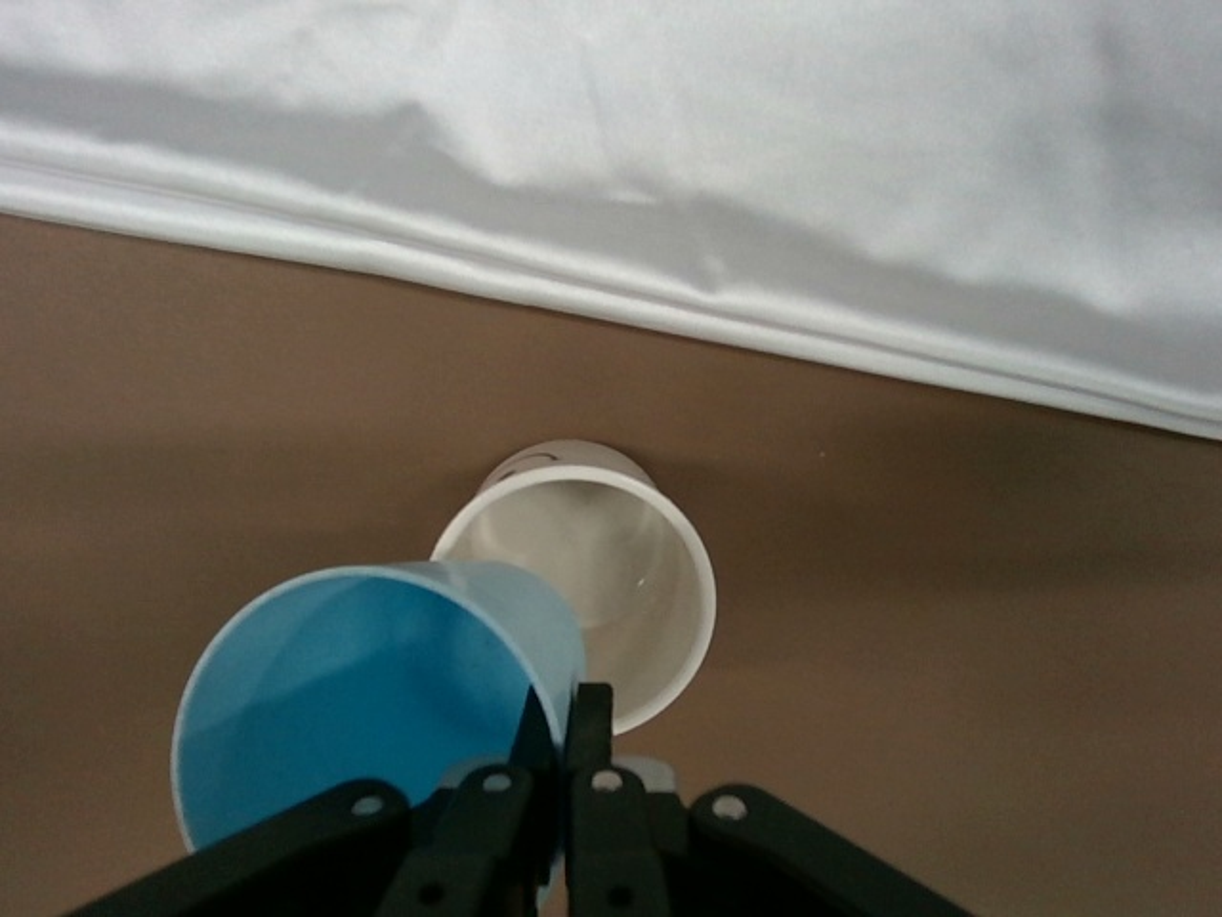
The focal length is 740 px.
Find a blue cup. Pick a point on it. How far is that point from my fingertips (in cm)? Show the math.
Where the fingertips would meet: pixel (570, 746), depth ≈ 16.4 cm
Blue cup: pixel (363, 698), depth ≈ 18.9 cm
Forward = object depth − fingertip depth = 18.9 − 16.4 = 2.5 cm
Right of the fingertips ≈ -5.5 cm
Down from the fingertips ≈ -0.3 cm
Straight-line distance = √(forward² + right² + down²) = √(2.5² + (-5.5)² + (-0.3)²) = 6.0 cm
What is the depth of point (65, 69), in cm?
26.9
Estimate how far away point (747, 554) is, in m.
0.325
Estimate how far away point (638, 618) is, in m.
0.307
